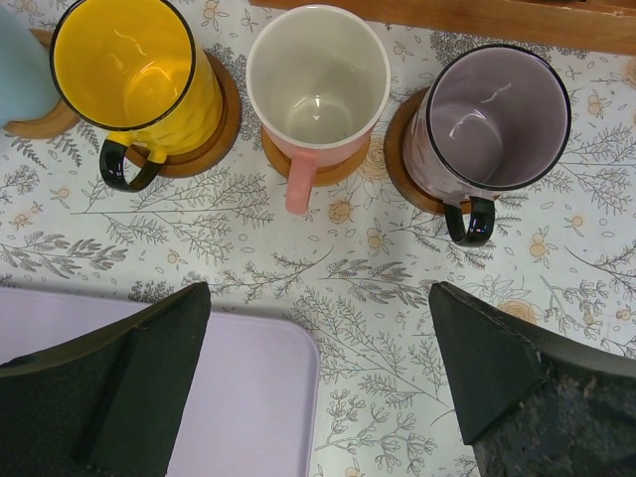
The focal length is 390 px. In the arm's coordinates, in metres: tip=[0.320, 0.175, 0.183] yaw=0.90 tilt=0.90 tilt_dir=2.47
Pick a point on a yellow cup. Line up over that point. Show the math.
Yellow cup: at (131, 69)
Going straight down, the gripper lands at: (322, 271)
Offset right in the image ≈ -0.144 m
Offset up in the image ≈ 0.155 m
Image right, in the arm's axes = (cos(yaw), sin(yaw)) = (cos(0.90), sin(0.90)) = (0.622, 0.783)
Image up, in the arm's axes = (-sin(yaw), cos(yaw)) = (-0.783, 0.622)
Move = offset right · image right + offset up · image up = -0.144 · (0.622, 0.783) + 0.155 · (-0.783, 0.622) = (-0.211, -0.016) m
New position = tip + move = (0.320, 0.175) + (-0.211, -0.016) = (0.109, 0.159) m
Length of the move = √((-0.211)² + (-0.016)²) = 0.212 m
Lined up to begin with (within 0.02 m)? 0.212 ≥ 0.02, so no
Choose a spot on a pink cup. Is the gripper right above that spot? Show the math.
Pink cup: at (319, 72)
Going straight down, the gripper lands at: (322, 271)
Offset right in the image ≈ -0.002 m
Offset up in the image ≈ 0.145 m
Image right, in the arm's axes = (cos(yaw), sin(yaw)) = (cos(0.90), sin(0.90)) = (0.622, 0.783)
Image up, in the arm's axes = (-sin(yaw), cos(yaw)) = (-0.783, 0.622)
Move = offset right · image right + offset up · image up = -0.002 · (0.622, 0.783) + 0.145 · (-0.783, 0.622) = (-0.115, 0.089) m
New position = tip + move = (0.320, 0.175) + (-0.115, 0.089) = (0.205, 0.264) m
Length of the move = √((-0.115)² + 0.089²) = 0.145 m
Lined up (within 0.02 m)? 0.145 ≥ 0.02, so no
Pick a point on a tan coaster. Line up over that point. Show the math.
Tan coaster: at (193, 163)
Going straight down, the gripper lands at: (322, 271)
Offset right in the image ≈ -0.104 m
Offset up in the image ≈ 0.088 m
Image right, in the arm's axes = (cos(yaw), sin(yaw)) = (cos(0.90), sin(0.90)) = (0.622, 0.783)
Image up, in the arm's axes = (-sin(yaw), cos(yaw)) = (-0.783, 0.622)
Move = offset right · image right + offset up · image up = -0.104 · (0.622, 0.783) + 0.088 · (-0.783, 0.622) = (-0.134, -0.027) m
New position = tip + move = (0.320, 0.175) + (-0.134, -0.027) = (0.186, 0.148) m
Length of the move = √((-0.134)² + (-0.027)²) = 0.137 m
Lined up to begin with (within 0.02 m)? 0.137 ≥ 0.02, so no
